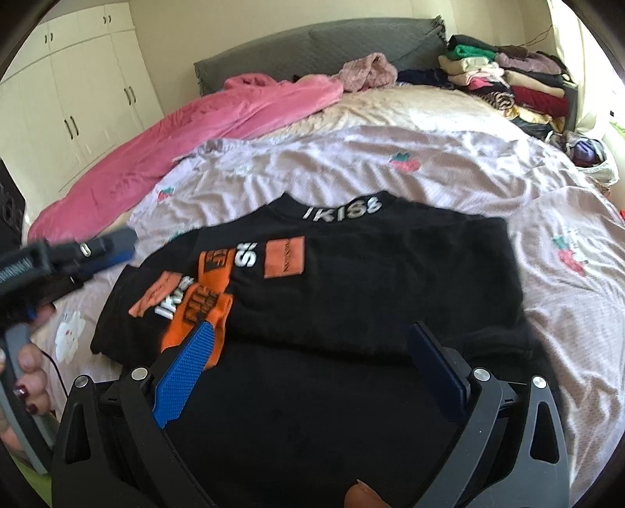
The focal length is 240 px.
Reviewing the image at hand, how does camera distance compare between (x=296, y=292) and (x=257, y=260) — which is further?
(x=257, y=260)

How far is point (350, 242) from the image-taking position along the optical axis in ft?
0.807

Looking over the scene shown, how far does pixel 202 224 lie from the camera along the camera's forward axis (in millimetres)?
342

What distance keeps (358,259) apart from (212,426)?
0.196m

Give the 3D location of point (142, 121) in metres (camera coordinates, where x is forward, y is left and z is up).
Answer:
(1.813, 1.820, 1.467)

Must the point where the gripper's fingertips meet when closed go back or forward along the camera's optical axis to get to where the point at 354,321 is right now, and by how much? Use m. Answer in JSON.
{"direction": "forward", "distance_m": 0.053}

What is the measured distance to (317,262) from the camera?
0.238 meters

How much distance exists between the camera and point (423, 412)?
121 millimetres

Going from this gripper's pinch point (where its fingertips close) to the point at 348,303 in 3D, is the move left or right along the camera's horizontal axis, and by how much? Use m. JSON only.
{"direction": "right", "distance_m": 0.031}

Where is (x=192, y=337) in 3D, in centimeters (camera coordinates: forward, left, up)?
(9.1, 5.1, -3.5)

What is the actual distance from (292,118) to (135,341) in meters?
0.864

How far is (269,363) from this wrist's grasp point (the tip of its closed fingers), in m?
0.071

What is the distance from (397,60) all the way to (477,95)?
0.667 meters

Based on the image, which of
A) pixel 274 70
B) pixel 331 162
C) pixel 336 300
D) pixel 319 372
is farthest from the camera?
pixel 274 70

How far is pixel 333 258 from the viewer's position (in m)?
0.236

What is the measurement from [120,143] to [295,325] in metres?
2.621

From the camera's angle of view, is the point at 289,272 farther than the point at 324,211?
No

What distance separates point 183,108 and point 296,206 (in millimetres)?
1118

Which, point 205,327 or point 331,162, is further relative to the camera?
point 331,162

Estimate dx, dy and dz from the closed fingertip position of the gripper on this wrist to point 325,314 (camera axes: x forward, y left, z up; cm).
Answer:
(6.0, -1.1, -0.9)

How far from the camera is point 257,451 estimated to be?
0.391 feet

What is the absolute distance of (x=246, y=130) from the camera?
732 millimetres

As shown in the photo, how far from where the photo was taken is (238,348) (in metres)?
0.187

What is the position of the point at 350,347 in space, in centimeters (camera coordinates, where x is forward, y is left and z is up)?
(16.6, -2.9, -6.6)

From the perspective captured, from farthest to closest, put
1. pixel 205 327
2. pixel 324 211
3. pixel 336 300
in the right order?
pixel 324 211, pixel 336 300, pixel 205 327

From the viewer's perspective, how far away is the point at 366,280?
21.1cm

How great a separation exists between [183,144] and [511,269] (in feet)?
2.917
